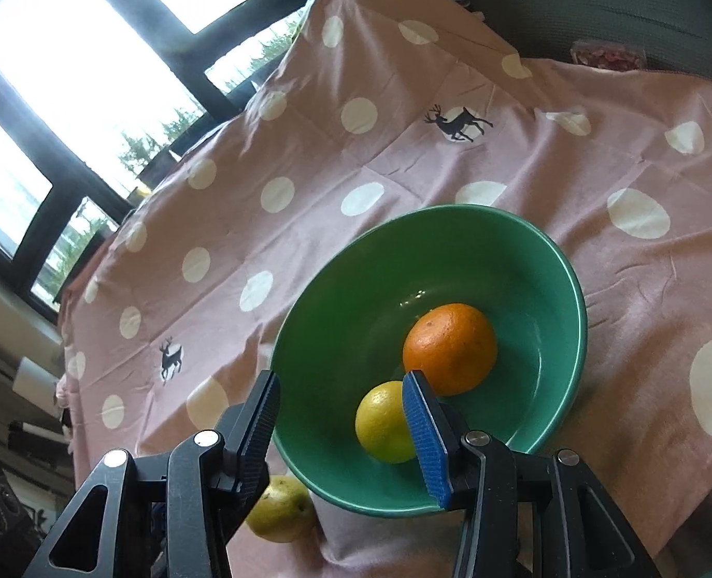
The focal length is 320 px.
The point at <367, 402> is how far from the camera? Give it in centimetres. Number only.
18.1
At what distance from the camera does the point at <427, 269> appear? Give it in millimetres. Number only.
246
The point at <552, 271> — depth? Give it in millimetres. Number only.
153
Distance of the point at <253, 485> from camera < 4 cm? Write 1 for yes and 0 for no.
0
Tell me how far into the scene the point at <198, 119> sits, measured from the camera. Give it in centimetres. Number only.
100.7
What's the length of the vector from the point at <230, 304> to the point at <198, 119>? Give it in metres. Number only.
0.976
